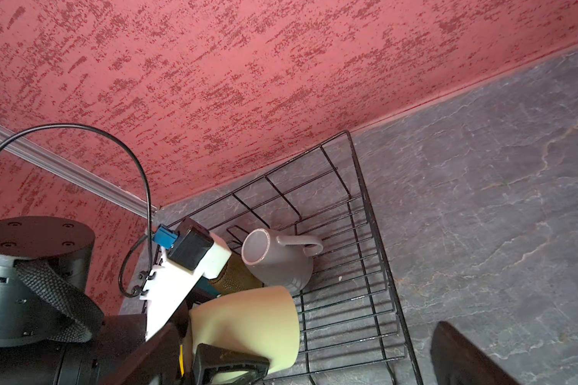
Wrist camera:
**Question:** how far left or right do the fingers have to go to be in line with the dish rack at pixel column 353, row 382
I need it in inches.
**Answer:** Roughly 2.7 in right for the dish rack at pixel column 353, row 382.

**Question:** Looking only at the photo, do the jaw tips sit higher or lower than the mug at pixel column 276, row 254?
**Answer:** In the photo, the jaw tips appear lower than the mug at pixel column 276, row 254.

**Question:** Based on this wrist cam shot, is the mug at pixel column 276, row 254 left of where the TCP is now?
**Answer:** Yes.

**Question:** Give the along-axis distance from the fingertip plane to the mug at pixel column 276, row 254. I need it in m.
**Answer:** Looks like 0.228 m.

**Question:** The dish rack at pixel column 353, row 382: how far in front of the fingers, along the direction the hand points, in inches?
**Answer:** 5.6 in.

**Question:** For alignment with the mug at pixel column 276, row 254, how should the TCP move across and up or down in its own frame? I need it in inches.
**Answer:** In the gripper frame, pointing the fingers straight at the mug at pixel column 276, row 254 calls for a shift of 1.5 in left and 5.8 in down.

